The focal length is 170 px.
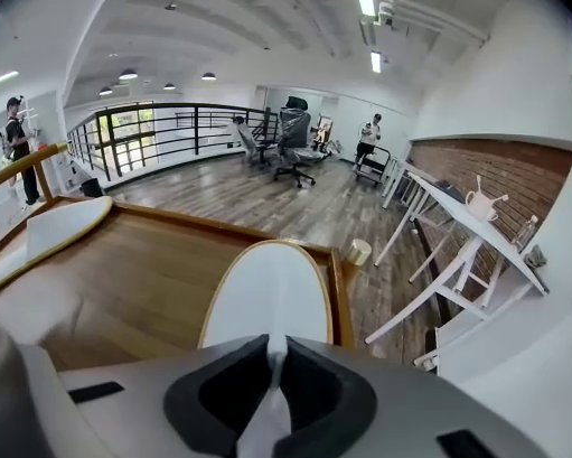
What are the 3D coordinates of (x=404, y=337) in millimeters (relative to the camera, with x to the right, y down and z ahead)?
(747, 638, 792)

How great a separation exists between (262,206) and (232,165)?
1.540 m

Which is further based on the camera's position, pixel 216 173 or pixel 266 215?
pixel 216 173

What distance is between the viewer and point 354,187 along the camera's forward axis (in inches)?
122.90

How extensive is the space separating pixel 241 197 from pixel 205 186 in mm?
534

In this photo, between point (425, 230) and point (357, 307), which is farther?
point (425, 230)

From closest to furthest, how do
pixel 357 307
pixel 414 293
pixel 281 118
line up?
pixel 357 307 < pixel 414 293 < pixel 281 118

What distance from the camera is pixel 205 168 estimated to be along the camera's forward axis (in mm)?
2503

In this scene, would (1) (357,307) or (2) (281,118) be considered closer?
(1) (357,307)

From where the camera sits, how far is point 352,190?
289.6cm

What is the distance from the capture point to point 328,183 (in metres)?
2.945

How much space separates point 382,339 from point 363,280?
0.449 m

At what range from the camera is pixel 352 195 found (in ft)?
8.823

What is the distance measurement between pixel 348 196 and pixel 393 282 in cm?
170.4

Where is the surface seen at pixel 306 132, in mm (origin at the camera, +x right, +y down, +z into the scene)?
(315, -1488, 2485)

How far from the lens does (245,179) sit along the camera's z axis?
2332mm

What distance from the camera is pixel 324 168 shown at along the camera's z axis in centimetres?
387.1

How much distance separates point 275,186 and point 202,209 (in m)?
1.096

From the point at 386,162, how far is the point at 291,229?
308.6cm

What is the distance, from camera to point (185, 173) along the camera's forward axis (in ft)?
7.423

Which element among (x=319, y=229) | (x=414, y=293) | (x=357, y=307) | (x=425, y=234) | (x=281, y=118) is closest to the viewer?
(x=357, y=307)

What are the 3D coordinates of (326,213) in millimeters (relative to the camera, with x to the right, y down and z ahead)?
(458, -183, 1918)

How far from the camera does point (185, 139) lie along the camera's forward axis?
2.478 metres
